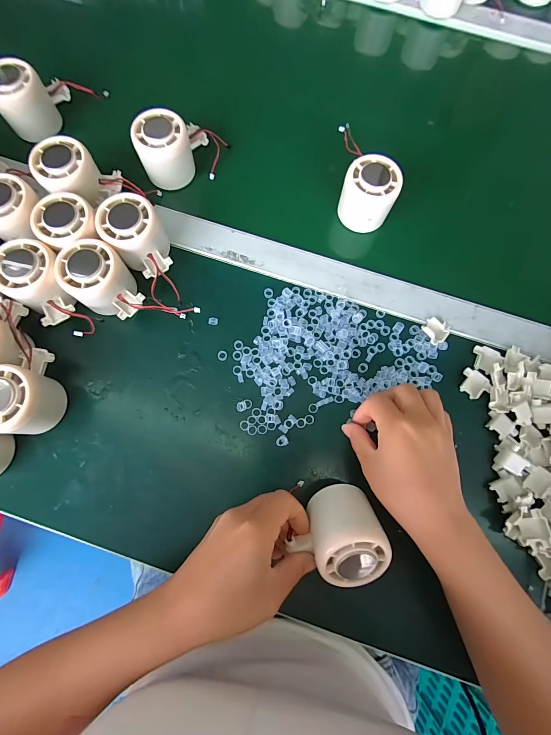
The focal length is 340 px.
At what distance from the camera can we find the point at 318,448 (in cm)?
32.4

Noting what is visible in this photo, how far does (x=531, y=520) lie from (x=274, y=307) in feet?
1.003

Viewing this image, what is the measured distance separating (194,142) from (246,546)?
0.405 m

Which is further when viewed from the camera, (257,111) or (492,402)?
(257,111)

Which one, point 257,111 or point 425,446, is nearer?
point 425,446

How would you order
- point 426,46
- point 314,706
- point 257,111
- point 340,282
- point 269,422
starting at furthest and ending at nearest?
point 257,111
point 426,46
point 340,282
point 269,422
point 314,706

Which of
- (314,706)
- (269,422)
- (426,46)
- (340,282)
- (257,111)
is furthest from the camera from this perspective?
(257,111)

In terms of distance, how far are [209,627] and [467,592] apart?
6.97 inches

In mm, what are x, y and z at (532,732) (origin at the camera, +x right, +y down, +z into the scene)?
(176, 250, 232)

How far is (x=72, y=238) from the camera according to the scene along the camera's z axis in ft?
1.014

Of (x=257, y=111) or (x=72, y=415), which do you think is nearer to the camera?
(x=72, y=415)

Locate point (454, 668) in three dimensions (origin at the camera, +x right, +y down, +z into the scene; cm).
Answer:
(15.5, 26.1, 29.5)

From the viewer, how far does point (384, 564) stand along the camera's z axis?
0.835ft

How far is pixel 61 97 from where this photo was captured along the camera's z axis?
0.386 m

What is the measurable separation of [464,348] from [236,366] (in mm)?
235

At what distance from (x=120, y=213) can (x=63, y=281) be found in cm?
8.1

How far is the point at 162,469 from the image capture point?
316 mm

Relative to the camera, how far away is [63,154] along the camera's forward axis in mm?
327

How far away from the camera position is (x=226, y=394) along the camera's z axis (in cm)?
33.3

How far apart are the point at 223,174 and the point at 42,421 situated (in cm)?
56.3

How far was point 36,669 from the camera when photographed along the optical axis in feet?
0.771

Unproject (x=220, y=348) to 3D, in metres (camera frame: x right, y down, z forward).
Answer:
(-0.055, -0.019, 0.342)

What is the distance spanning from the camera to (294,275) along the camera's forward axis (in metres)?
0.363
